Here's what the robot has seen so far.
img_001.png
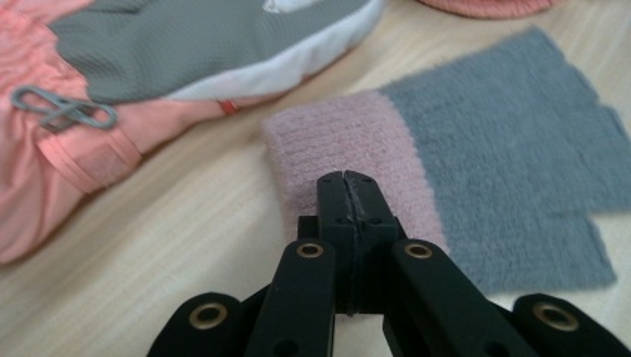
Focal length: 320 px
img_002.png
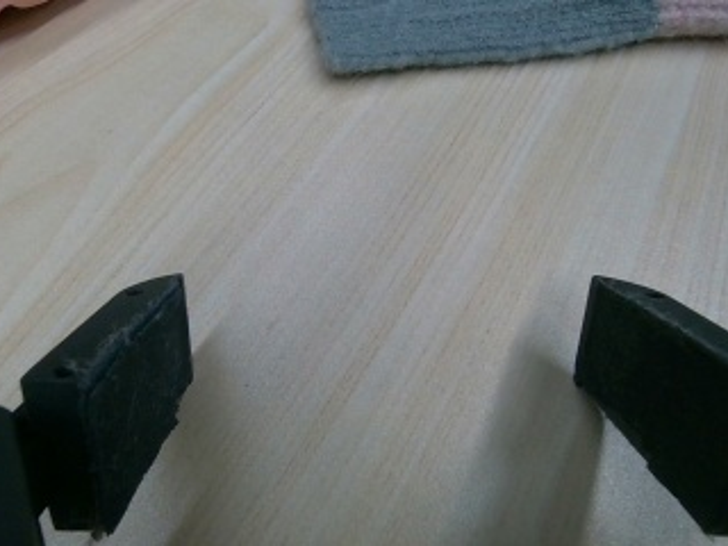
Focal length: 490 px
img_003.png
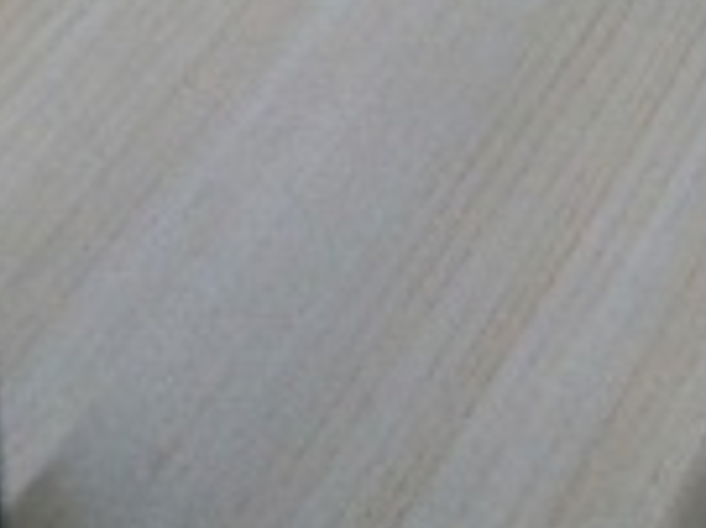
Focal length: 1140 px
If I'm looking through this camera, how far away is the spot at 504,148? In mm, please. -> 126 mm
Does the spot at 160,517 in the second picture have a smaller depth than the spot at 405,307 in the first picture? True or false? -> false
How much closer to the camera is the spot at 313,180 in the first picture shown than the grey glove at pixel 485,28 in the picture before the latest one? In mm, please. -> 36 mm
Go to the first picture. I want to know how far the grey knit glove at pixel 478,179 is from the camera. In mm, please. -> 130 mm
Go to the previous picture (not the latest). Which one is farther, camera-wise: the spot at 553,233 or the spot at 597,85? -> the spot at 597,85
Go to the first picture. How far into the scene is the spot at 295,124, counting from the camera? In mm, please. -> 117 mm
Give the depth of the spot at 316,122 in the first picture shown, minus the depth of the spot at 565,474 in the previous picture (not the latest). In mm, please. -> 23 mm
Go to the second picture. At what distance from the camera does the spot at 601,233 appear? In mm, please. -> 122 mm
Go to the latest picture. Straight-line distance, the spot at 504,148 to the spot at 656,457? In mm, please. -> 38 mm
